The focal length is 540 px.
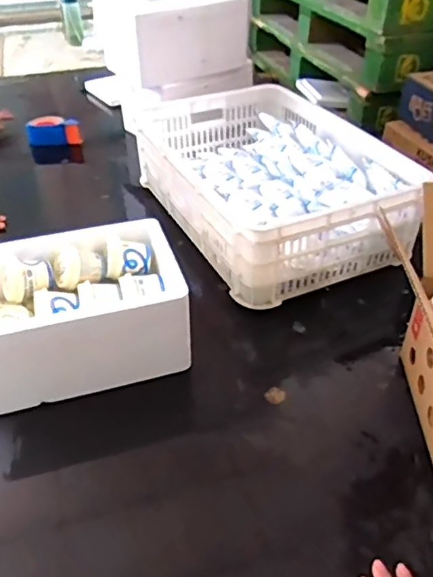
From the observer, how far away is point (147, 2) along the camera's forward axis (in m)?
1.340

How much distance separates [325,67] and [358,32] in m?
0.159

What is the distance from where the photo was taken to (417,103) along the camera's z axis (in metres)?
1.404

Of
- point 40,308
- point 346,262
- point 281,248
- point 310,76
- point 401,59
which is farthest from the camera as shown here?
point 310,76

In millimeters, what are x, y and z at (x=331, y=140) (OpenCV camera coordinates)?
(248, -320, 1167)

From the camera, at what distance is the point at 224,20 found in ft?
4.373

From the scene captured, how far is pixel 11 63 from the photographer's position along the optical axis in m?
2.101

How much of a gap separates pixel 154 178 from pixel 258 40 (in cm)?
125.6

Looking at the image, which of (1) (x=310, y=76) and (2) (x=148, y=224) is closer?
(2) (x=148, y=224)

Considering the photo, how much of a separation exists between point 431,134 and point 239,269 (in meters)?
0.749

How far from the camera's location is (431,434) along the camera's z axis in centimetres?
72.9

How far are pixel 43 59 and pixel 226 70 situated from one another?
1055mm

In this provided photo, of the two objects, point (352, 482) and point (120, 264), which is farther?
point (120, 264)

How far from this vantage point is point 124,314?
820 millimetres

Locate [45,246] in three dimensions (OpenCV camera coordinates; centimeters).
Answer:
(-27.5, -6.8, 87.3)

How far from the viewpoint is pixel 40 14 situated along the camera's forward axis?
2.544 meters

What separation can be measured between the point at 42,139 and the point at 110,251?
31.08 inches

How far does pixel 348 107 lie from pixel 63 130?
0.832m

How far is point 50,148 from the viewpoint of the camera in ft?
4.985

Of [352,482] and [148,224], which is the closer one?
[352,482]

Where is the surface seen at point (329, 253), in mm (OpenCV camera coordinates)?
(204, -64, 979)

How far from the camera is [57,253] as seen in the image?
2.870ft

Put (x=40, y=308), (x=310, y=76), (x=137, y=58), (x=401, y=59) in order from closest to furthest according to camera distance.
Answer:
(x=40, y=308)
(x=137, y=58)
(x=401, y=59)
(x=310, y=76)
